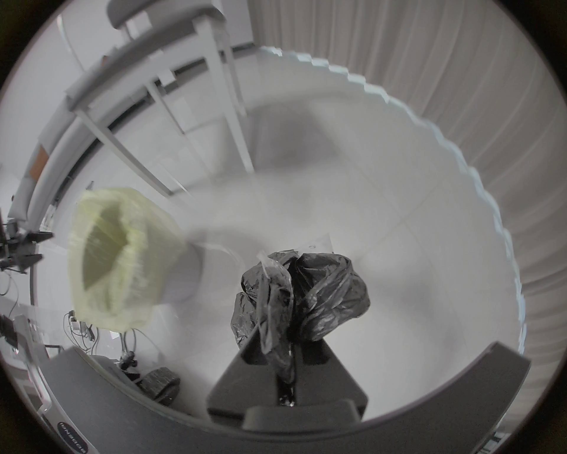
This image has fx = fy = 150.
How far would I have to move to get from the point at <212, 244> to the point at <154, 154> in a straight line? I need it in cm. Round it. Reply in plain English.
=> roughly 64 cm
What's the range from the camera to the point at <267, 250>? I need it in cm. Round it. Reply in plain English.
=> Somewhere near 41 cm.
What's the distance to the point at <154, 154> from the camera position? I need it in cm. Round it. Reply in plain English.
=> Close to 59 cm.
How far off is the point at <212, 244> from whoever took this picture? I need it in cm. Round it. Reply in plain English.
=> 42 cm.
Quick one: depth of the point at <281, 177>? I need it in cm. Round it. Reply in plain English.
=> 47 cm from the camera.
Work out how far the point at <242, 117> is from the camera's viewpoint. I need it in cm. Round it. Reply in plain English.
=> The camera is 61 cm from the point at <242, 117>.
